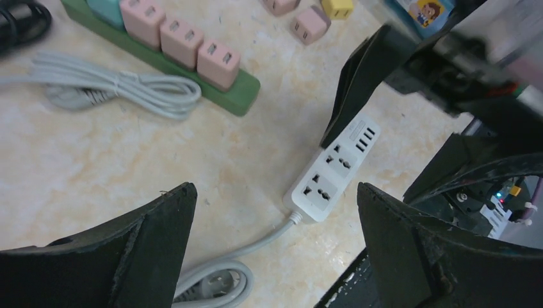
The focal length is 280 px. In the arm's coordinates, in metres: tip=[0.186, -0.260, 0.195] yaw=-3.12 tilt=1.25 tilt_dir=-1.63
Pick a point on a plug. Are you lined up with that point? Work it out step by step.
Plug: at (144, 15)
Spot straight below the gripper: (242, 228)
Offset right in the picture ≈ -0.116 m
Offset up in the picture ≈ 0.193 m
Picture right, in the arm's axes = (cos(yaw), sin(yaw)) = (cos(-3.12), sin(-3.12)) = (-1.000, -0.022)
Picture up, in the arm's axes = (-sin(yaw), cos(yaw)) = (0.022, -1.000)
Move = offset right × picture right + offset up × picture up = -0.116 × (-1.000, -0.022) + 0.193 × (0.022, -1.000) = (0.120, -0.190) m
Target = tip + move = (0.186, -0.260) + (0.120, -0.190) = (0.306, -0.450) m
Length of the move = √(0.120² + (-0.190)²) = 0.225 m
Lined up (within 0.02 m)? 0.225 ≥ 0.02, so no
